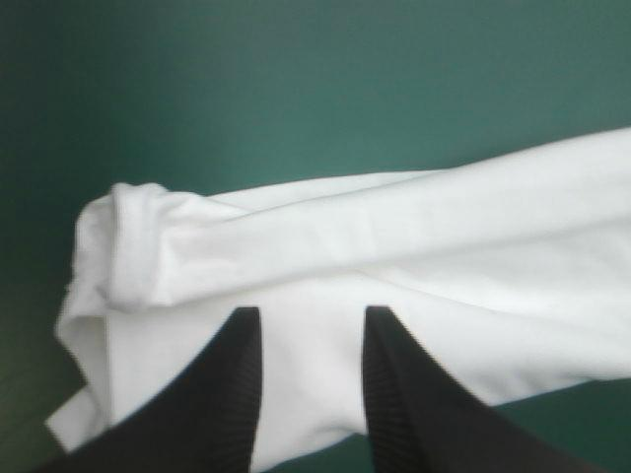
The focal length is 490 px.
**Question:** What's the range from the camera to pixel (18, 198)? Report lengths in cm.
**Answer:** 22.1 cm

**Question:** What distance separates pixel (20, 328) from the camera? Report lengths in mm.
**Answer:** 219 mm

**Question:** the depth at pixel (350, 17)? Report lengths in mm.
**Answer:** 253 mm

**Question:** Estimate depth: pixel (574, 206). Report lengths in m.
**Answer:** 0.282 m

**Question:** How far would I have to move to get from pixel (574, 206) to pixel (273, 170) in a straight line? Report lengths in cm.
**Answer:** 17.4 cm

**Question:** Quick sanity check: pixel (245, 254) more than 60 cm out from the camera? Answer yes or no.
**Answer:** no

